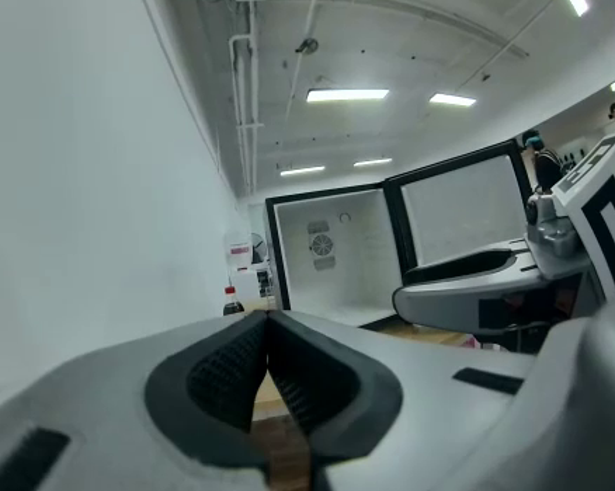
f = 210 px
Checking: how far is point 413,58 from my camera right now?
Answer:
roughly 8.1 ft
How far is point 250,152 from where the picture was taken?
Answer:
roughly 11.9 ft
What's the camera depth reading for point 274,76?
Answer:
roughly 8.0 ft
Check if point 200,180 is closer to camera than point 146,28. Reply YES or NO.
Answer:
NO
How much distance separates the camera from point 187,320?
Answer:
roughly 2.6 ft
